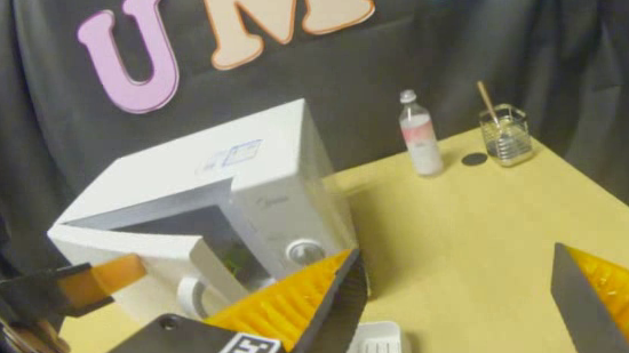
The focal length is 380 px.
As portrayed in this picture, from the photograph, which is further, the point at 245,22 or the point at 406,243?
the point at 245,22

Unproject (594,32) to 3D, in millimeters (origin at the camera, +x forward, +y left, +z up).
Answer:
(628, -664, 387)

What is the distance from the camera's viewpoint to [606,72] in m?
0.668

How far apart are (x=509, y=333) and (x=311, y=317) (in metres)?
0.359

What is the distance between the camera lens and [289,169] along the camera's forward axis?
39.5 cm

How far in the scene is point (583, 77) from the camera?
0.709 meters

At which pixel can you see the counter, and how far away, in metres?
[474, 254], 0.497 metres

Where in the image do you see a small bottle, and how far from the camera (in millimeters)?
(417,133), 686 millimeters

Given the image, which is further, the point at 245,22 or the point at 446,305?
the point at 245,22

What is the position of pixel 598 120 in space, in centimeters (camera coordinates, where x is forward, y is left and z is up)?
(73.8, -73.7, 14.2)

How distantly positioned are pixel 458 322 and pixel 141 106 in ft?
2.825

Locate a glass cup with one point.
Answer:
[506, 134]

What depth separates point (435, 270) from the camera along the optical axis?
1.657 feet

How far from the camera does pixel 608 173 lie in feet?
2.589

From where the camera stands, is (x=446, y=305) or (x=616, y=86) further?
(x=616, y=86)

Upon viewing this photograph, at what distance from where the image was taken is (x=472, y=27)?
67.8 cm

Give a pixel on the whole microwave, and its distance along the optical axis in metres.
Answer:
[239,185], 0.402 metres

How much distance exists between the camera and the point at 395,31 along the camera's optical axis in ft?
2.307

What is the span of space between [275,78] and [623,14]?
33.43 inches

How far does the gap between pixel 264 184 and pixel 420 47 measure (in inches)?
21.01

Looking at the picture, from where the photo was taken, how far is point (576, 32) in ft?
2.092
